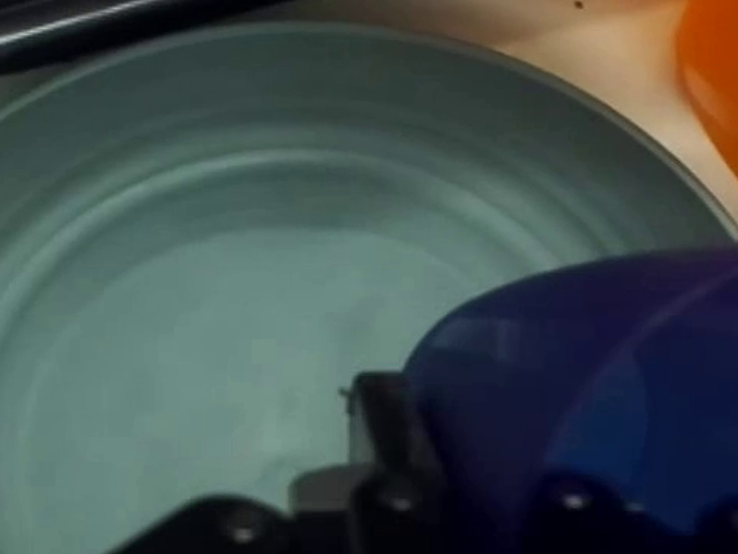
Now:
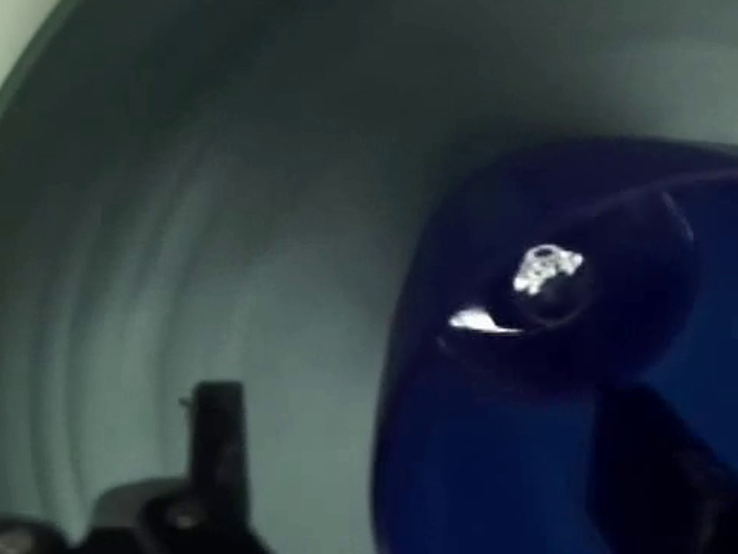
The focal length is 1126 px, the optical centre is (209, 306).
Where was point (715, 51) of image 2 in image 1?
[373, 231]
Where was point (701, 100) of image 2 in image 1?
[364, 262]
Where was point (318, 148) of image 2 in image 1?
[103, 265]
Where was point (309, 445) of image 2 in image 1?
[86, 469]
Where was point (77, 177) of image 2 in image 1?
out of view
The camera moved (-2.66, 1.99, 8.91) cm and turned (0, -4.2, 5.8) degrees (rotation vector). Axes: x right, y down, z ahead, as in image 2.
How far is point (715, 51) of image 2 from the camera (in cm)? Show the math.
Match in image 1: (373, 231)
Lens distortion: small
Without the rotation = (373, 231) rotated by (0, 4.2, -5.8) degrees = (450, 209)
Parallax in x = 450 - 715 = -265 px
Pixels from centre = 450 - 209 = 241 px
Depth = (focal length * move right - pixels from centre * move ahead) / parallax = (1126 * (-2.66) - 241 * 8.91) / (-265) = (-2995.16 - 2147.31) / (-265) = -5142.47 / (-265) = 19.4 cm
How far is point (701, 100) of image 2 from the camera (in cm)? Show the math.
Match in image 1: (364, 262)
Lens distortion: small
Without the rotation = (364, 262) rotated by (0, 4.2, -5.8) degrees = (444, 242)
Parallax in x = 444 - 701 = -257 px
Pixels from centre = 444 - 209 = 235 px
Depth = (focal length * move right - pixels from centre * move ahead) / parallax = (1126 * (-2.66) - 235 * 8.91) / (-257) = (-2995.16 - 2093.85) / (-257) = -5089.01 / (-257) = 19.8 cm
